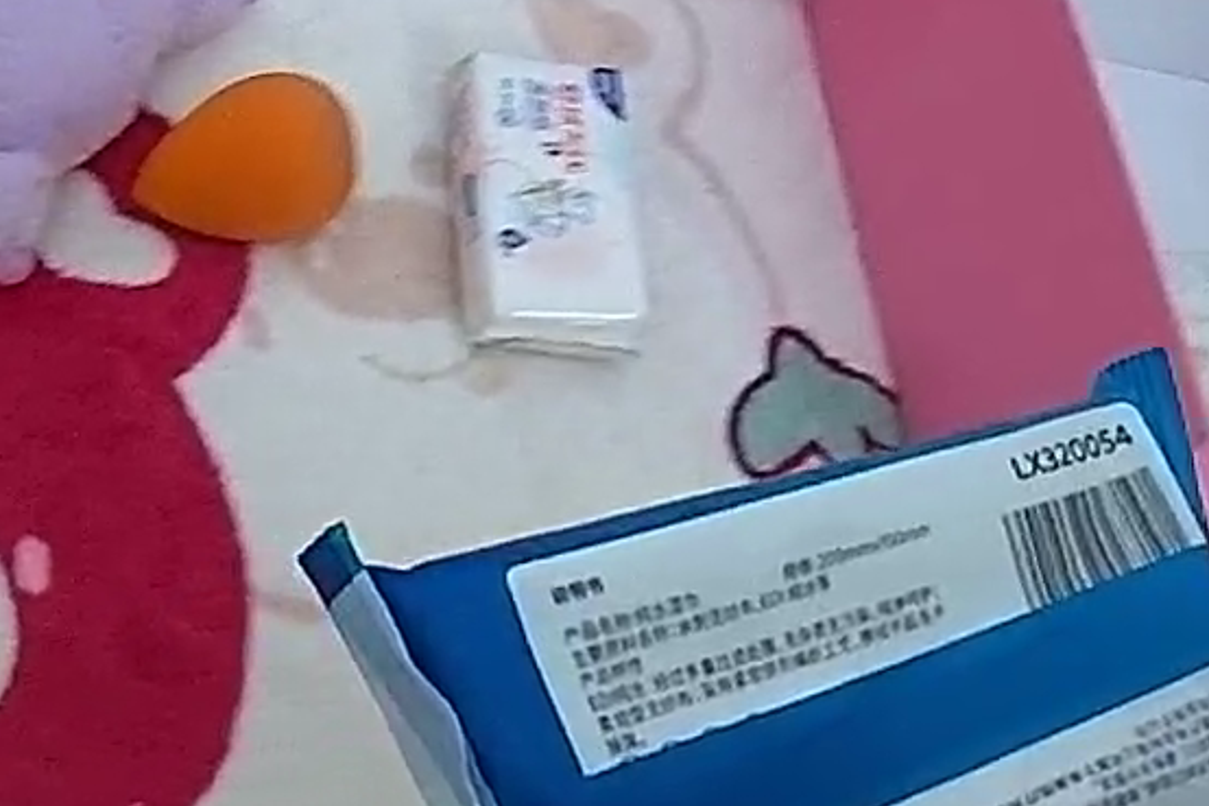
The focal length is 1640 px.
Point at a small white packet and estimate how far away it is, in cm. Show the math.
Pixel: (540, 156)
Edge pixels: (457, 208), (638, 198)
Size in the image = sqrt((638 - 457)**2 + (208 - 198)**2) = 181 px
Actual size ~ 4.7 cm
Distance from the camera = focal length * actual size / size in the image = 1640 * 4.7 / 181 = 42.6 cm
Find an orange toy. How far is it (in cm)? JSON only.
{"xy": [260, 156], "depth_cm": 36.2}
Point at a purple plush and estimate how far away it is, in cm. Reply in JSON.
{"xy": [18, 27], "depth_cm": 33.3}
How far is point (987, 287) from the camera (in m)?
0.403
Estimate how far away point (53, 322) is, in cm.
34.7
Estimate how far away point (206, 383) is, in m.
0.362
